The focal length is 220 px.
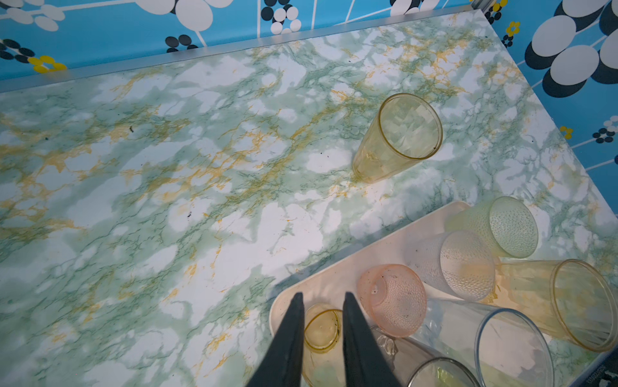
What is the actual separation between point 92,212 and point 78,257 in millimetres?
54

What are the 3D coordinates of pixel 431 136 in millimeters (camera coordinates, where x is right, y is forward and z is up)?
(135, 271, 49)

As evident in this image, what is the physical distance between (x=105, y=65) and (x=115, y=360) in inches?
16.00

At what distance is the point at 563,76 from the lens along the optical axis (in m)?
0.52

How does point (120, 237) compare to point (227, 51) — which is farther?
point (227, 51)

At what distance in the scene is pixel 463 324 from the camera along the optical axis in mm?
228

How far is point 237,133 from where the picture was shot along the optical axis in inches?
14.21

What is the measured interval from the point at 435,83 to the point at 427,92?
0.111ft

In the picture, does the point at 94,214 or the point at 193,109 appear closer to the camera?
the point at 94,214

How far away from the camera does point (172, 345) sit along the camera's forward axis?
0.886ft

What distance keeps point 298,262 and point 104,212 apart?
27.5 centimetres

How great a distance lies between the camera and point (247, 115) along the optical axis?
14.68 inches

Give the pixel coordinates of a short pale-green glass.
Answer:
(501, 227)

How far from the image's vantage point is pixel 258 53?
1.349ft

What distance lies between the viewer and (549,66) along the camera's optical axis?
0.53 meters

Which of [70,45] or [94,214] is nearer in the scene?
[94,214]

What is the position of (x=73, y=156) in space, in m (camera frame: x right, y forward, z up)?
(-0.354, 0.307, 0.029)

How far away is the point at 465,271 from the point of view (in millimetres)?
259
